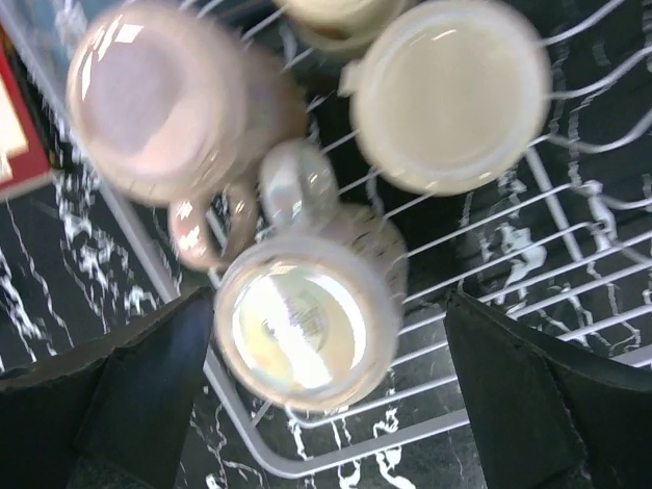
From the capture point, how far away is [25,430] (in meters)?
0.060

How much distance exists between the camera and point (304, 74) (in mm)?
290

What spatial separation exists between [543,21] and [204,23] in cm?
21.3

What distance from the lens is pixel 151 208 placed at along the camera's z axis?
1.104ft

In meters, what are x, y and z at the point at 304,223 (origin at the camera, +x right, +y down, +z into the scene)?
(-0.010, -0.010, 0.188)

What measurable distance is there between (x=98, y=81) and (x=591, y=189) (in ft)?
0.956

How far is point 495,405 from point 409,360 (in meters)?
0.220

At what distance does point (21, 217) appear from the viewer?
1.198 feet

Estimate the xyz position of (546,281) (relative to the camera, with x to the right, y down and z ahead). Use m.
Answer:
(0.156, 0.026, 0.284)

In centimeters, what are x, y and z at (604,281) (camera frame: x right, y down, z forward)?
(19.3, 2.6, 27.6)

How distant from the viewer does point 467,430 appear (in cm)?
31.7

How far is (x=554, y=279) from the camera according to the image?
0.929 feet

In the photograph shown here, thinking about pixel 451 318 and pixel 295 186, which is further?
pixel 295 186

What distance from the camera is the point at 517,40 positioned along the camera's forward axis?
0.543ft

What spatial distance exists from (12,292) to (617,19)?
52.8 centimetres

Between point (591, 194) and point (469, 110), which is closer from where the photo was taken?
point (469, 110)

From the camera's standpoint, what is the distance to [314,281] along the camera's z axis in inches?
6.80

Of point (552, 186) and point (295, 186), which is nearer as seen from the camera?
point (295, 186)

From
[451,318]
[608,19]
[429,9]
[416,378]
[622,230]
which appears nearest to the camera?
[451,318]

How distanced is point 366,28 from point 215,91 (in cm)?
7.9

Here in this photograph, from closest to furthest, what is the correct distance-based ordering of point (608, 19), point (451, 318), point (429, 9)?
point (451, 318), point (429, 9), point (608, 19)

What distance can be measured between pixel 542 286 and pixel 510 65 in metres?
0.176

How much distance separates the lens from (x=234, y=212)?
0.271 metres
